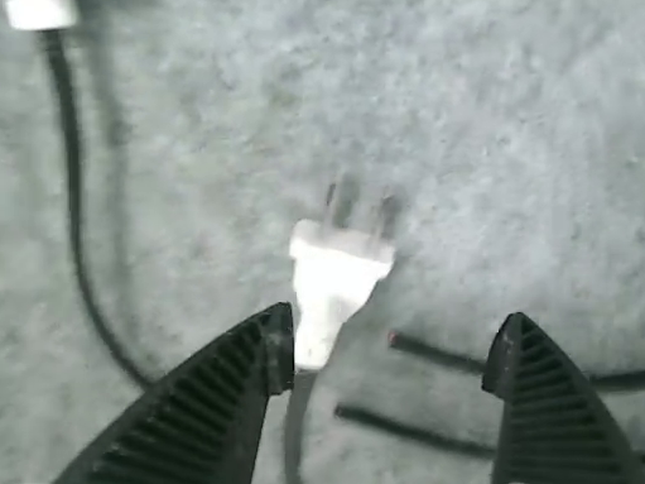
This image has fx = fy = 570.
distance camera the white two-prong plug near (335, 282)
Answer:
around 0.156 metres
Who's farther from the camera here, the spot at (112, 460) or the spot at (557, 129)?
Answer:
the spot at (557, 129)
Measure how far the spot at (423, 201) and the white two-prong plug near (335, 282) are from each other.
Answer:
around 0.033 metres
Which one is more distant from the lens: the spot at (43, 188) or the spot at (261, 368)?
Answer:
the spot at (43, 188)
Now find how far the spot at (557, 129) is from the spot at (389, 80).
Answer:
around 0.041 metres
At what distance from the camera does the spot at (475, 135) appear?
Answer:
around 0.135 metres
